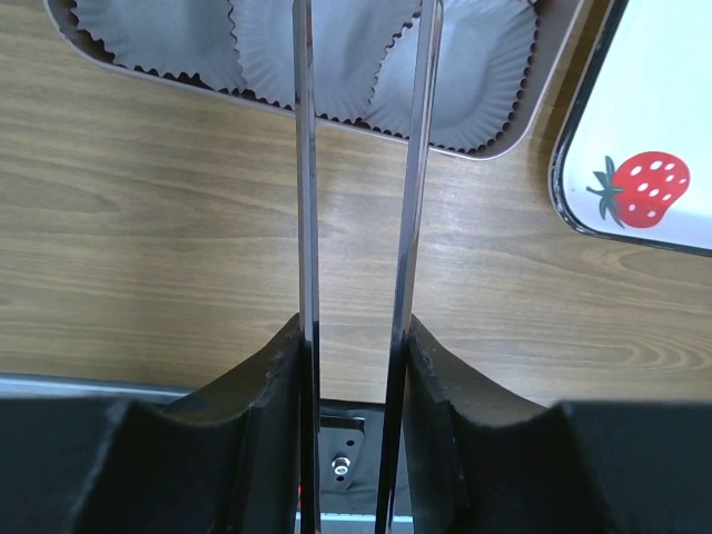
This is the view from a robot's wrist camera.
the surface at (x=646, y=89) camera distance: 23.1 cm
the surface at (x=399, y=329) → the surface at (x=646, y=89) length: 21.2 cm
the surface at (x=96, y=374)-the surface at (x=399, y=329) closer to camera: The surface at (x=399, y=329)
